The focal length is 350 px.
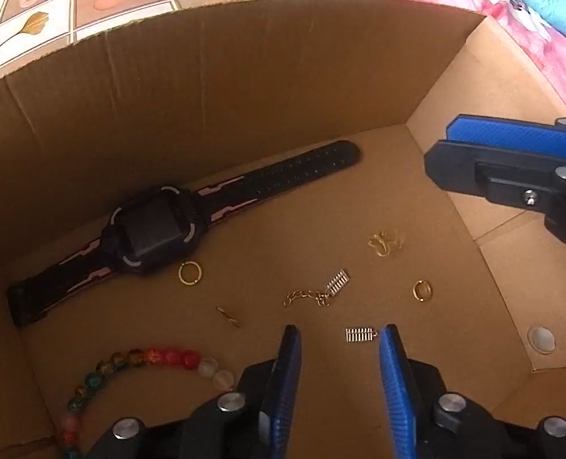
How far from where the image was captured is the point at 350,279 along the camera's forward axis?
0.188 m

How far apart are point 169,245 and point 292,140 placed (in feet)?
0.303

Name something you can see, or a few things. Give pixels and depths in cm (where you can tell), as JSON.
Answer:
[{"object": "open cardboard box", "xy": [234, 89], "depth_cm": 14.2}, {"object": "chain", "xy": [305, 296]}, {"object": "black watch", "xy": [154, 236], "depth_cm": 16.8}, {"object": "bead bracelet", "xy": [134, 357]}]

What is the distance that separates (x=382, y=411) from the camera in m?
0.163

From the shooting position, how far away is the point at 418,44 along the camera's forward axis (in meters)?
0.153

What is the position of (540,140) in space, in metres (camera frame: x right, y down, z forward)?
(0.091, -0.035, 0.098)

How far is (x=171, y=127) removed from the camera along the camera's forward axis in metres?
0.146

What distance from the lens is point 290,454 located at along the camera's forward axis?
0.148 meters

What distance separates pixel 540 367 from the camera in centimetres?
17.6

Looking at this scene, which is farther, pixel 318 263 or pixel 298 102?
pixel 318 263

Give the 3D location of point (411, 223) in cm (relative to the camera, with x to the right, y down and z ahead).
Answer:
(8.0, -0.5, 20.8)

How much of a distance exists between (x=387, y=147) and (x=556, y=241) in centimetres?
12.8

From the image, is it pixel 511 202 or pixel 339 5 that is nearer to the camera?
pixel 511 202

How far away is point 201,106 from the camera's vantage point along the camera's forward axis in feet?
0.470

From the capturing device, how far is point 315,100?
173 millimetres

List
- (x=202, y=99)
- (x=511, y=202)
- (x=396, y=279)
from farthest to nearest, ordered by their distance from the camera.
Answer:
1. (x=396, y=279)
2. (x=202, y=99)
3. (x=511, y=202)

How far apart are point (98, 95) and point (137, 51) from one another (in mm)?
23

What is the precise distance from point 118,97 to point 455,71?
0.181 metres
